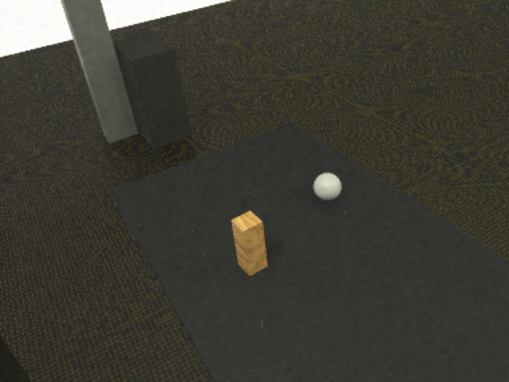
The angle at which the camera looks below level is 37°.
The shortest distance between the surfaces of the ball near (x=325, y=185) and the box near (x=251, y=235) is 189 mm.
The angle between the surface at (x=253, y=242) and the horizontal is 90°.
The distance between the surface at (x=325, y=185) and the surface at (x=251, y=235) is 235 mm.
